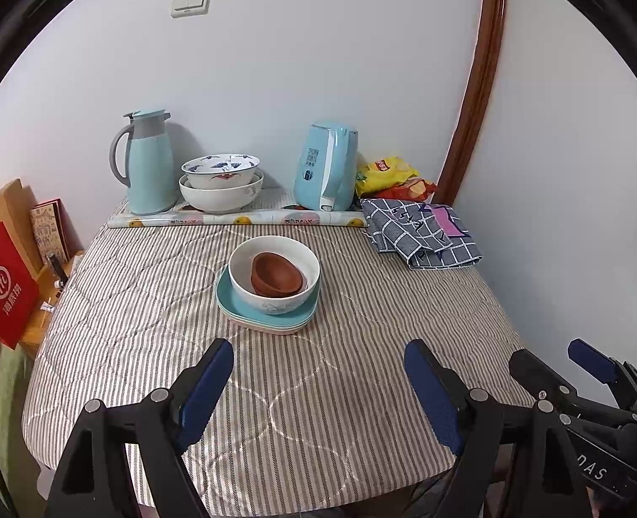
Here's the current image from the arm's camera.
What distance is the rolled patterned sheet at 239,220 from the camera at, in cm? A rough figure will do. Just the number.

51

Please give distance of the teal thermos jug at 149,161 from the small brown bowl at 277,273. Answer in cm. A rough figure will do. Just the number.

40

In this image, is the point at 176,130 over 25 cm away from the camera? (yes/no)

Yes.

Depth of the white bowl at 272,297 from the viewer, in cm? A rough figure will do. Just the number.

32

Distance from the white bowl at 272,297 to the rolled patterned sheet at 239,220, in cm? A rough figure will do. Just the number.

25

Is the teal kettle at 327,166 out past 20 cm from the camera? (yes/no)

Yes.

